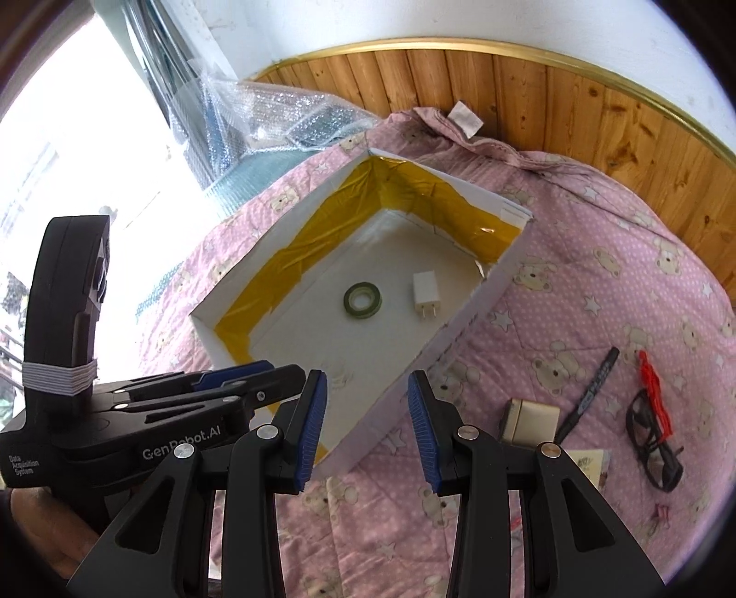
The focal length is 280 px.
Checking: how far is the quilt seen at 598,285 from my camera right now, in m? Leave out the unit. 0.277
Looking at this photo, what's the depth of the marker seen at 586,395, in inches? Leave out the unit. 8.7
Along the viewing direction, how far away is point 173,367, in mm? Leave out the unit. 419
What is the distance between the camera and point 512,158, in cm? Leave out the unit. 38.8
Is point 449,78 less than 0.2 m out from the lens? Nope.
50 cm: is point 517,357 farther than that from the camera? Nope.
